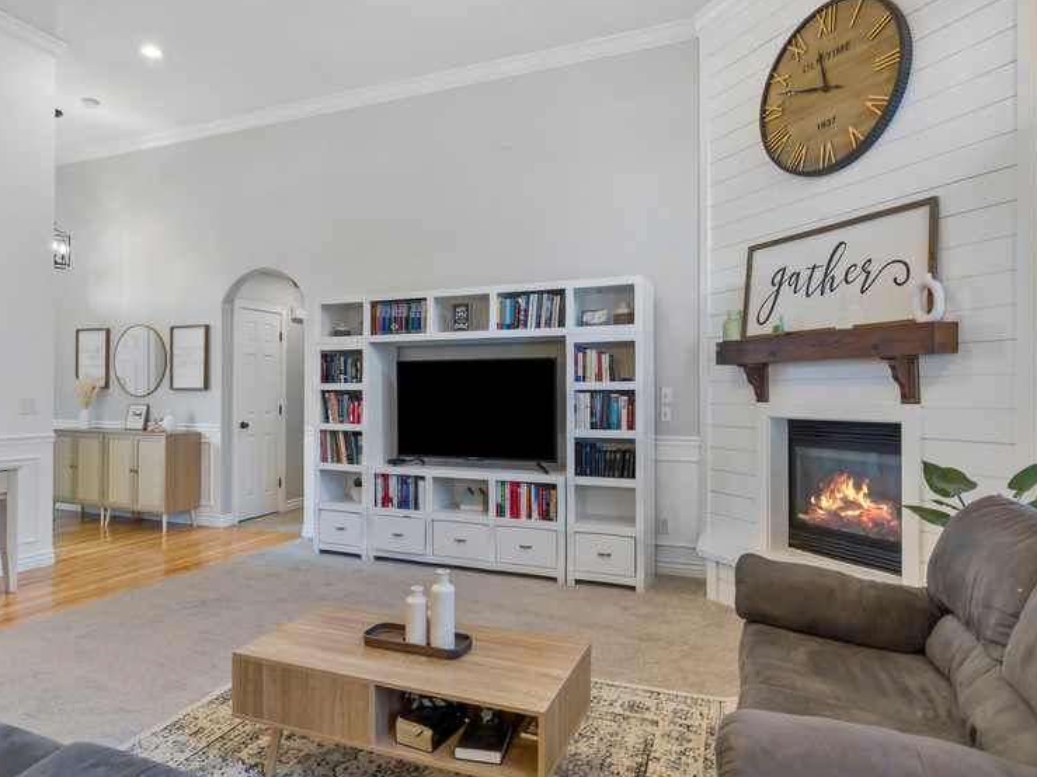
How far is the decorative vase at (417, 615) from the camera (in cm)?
201.2
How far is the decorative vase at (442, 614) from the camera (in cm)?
197.8
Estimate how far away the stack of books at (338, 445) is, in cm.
477.3
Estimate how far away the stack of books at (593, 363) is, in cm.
406.2
